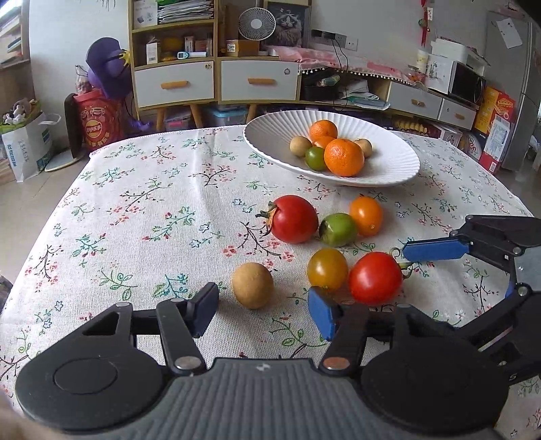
[request] Distance, the yellow tomato at 327,270 to the white ribbed plate at 389,169? Answer in inches.
[reply] 6.5
[request] How wide is the tan longan at 253,285 from the gripper's point of view? Answer in inches.
[reply] 1.0
[request] The yellow tomato at 327,270 vs the white ribbed plate at 389,169, which is nearer the lens?
[reply] yellow tomato
[request] Depth reading at the tan longan at 253,285? Answer in inches.
[reply] 5.8
